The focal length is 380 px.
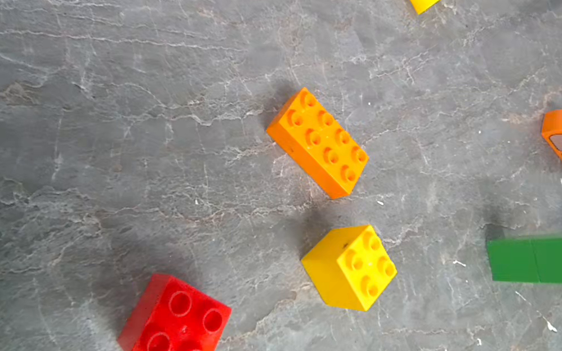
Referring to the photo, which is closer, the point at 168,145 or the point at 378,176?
the point at 168,145

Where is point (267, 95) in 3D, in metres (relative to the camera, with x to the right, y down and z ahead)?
(-0.009, -0.048, 0.242)

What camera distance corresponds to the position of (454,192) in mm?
317

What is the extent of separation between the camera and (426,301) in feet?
0.920

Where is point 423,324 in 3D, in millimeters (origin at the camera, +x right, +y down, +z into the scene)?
(103, 100, 275)

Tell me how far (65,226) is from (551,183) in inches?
17.76

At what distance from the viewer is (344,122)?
271 millimetres

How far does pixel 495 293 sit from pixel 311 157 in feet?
0.704

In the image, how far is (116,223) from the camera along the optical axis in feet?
0.616

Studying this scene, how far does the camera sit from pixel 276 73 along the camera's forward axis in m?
0.248

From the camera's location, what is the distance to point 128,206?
192mm

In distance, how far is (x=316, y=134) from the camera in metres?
0.230

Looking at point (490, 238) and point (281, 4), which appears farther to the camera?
point (490, 238)

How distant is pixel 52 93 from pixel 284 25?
0.149m

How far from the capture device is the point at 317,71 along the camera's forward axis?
0.874ft

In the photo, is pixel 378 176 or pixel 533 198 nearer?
pixel 378 176

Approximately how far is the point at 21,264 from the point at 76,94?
0.253ft
